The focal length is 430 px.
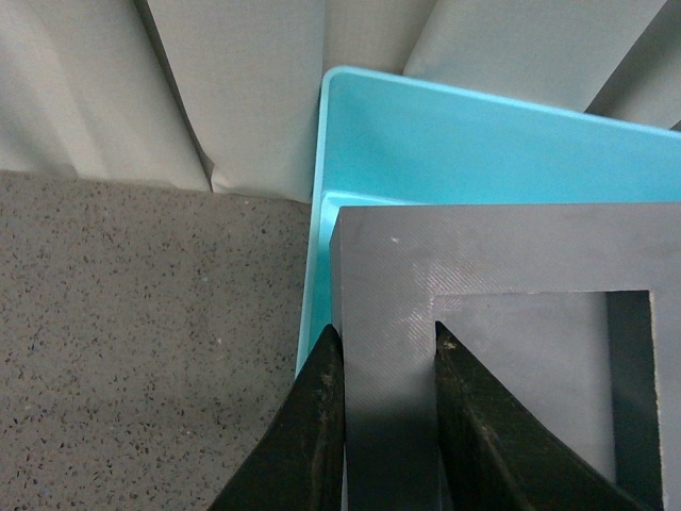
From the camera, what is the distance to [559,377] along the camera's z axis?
0.108 meters

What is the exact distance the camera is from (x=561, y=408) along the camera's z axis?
0.107 meters

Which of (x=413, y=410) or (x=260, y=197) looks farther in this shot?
(x=260, y=197)

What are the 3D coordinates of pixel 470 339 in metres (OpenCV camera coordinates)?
(0.033, 0.019, 0.107)

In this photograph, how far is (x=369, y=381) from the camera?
8.8 centimetres

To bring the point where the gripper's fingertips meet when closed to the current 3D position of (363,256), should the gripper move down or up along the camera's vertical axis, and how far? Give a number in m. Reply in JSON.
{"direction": "up", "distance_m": 0.020}

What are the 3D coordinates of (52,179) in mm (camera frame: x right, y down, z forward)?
(-193, -56, 282)

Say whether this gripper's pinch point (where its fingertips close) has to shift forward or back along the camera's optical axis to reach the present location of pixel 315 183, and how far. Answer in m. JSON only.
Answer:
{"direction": "forward", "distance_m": 0.085}

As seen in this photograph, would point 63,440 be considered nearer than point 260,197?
Yes

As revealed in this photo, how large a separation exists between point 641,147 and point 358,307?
10.32 inches

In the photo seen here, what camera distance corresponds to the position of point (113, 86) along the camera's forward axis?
8.56 inches

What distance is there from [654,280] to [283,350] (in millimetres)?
198

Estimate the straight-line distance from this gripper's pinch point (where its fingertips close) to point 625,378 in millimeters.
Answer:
63

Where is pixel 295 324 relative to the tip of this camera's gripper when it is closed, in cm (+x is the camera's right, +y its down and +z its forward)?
(-3.8, 2.0, 16.4)

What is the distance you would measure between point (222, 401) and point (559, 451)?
20.7 cm

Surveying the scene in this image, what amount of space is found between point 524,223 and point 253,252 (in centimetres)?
21.2

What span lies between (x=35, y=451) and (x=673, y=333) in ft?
0.884

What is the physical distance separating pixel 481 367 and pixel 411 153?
8.23 inches

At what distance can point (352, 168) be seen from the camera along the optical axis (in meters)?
0.286

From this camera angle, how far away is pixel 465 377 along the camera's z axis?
0.080 metres

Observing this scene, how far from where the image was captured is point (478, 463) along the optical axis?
0.072 meters

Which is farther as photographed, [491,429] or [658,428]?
[658,428]

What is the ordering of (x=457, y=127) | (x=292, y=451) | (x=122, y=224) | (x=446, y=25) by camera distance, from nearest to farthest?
(x=292, y=451)
(x=446, y=25)
(x=457, y=127)
(x=122, y=224)

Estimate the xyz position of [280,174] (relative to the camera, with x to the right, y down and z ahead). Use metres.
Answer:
(-0.037, -0.055, 0.265)

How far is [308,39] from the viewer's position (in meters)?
0.188

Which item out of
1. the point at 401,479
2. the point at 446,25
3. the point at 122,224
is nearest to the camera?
the point at 401,479

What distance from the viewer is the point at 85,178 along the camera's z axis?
290 mm
